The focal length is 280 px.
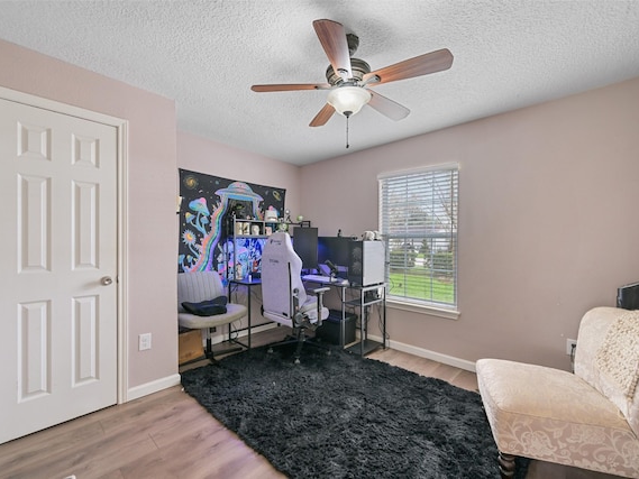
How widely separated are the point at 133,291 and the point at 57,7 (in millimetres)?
1747

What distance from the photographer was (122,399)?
2.11m

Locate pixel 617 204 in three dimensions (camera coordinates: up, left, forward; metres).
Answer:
(0.25, -2.13, 2.04)

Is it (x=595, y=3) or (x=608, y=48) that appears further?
(x=608, y=48)

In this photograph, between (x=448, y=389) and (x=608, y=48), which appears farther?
(x=448, y=389)

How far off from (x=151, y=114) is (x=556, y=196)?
3.32 metres

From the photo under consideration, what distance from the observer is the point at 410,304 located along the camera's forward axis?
123 inches

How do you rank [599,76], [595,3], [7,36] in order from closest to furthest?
[595,3] → [7,36] → [599,76]

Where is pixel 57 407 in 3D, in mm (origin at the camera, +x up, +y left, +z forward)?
(-1114, 1731, 1859)

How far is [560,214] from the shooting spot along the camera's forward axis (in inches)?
88.9

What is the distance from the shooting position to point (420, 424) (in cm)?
189

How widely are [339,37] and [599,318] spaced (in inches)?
85.3

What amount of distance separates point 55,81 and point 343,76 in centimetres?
189

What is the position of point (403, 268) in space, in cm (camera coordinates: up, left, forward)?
(-34, -97, 327)

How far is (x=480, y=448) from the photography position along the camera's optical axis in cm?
167

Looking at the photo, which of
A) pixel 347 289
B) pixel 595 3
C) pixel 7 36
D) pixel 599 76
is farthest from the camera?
pixel 347 289

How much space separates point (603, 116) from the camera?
2.08 meters

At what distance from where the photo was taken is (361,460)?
1.58 metres

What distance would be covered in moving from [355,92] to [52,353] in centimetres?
253

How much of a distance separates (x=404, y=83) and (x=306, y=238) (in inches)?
81.2

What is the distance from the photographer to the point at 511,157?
249 centimetres

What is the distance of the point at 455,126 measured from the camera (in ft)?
9.23

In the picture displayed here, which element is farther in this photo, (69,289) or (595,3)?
(69,289)
